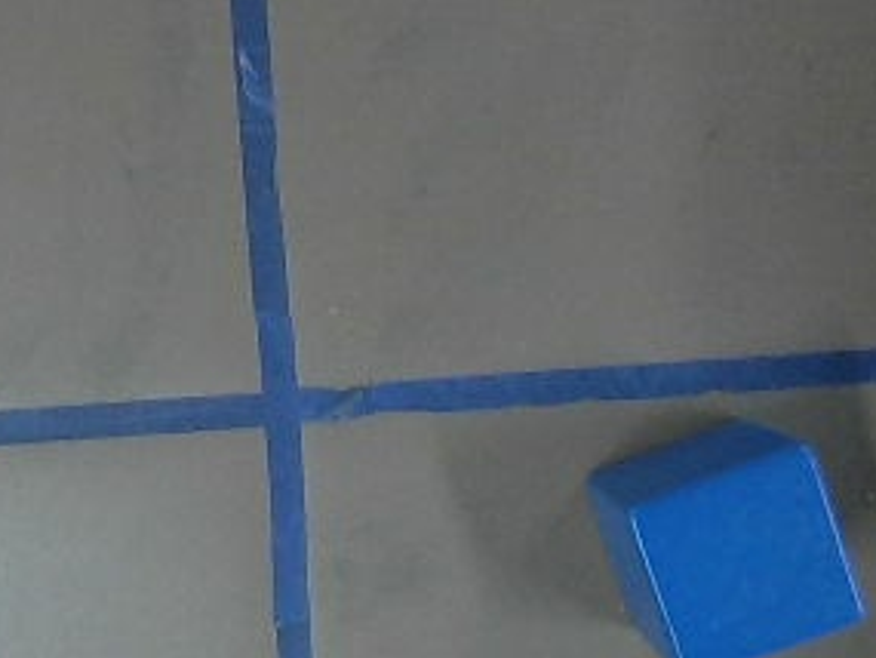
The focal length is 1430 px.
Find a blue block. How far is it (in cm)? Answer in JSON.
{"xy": [717, 524], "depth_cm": 35.6}
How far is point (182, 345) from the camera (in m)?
0.400
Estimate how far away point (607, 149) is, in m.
0.392
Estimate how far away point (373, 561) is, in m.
0.410
